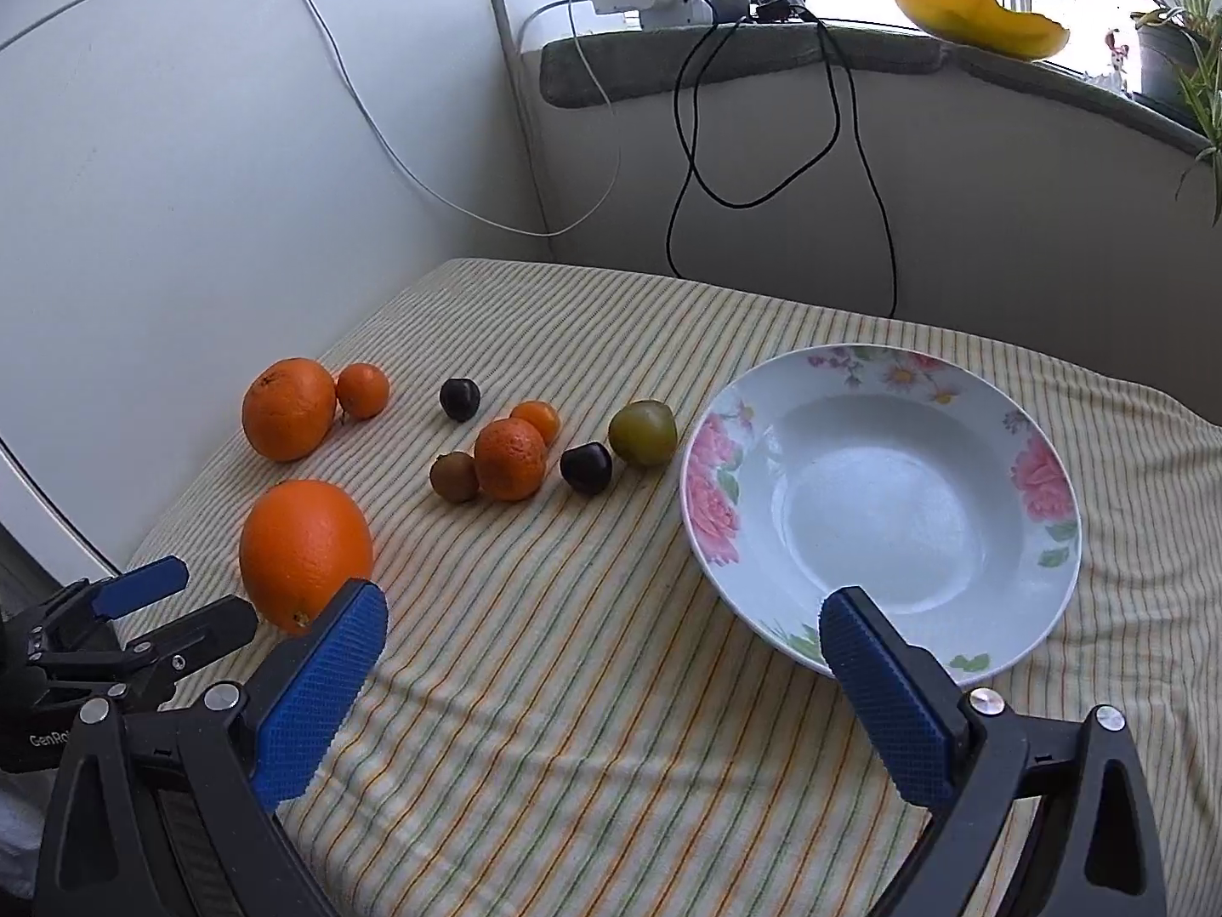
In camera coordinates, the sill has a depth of 35.9 cm.
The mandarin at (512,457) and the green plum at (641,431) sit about 6.0 cm from each other.
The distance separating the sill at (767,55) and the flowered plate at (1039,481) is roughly 41.2 cm.
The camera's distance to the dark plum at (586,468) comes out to 24.0 cm.
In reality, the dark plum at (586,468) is 2.5 cm wide.
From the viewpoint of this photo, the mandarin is 23.6 cm away.
